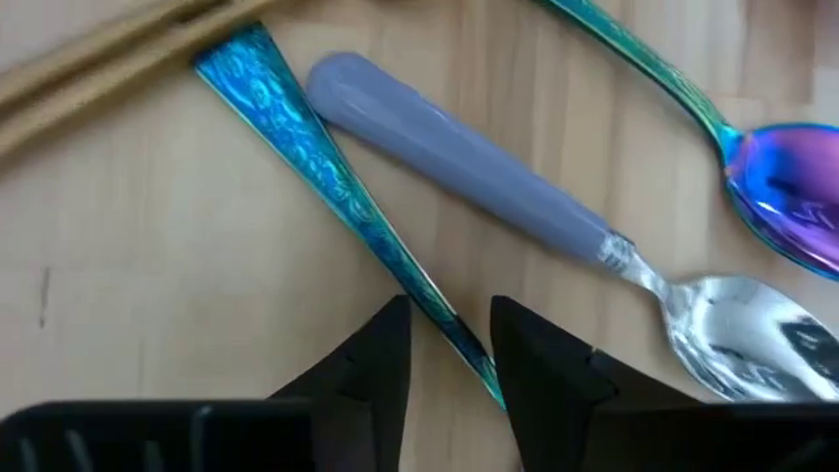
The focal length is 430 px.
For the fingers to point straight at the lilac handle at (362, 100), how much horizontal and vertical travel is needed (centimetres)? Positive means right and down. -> [-2.5, -5.1]
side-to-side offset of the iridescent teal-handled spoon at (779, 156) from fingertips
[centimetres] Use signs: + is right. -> 9.1
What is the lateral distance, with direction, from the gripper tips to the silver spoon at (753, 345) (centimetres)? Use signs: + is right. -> 8.0
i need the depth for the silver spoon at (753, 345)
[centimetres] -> 11.4
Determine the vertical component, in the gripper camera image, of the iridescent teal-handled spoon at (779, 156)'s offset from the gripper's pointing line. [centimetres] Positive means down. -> -3.6
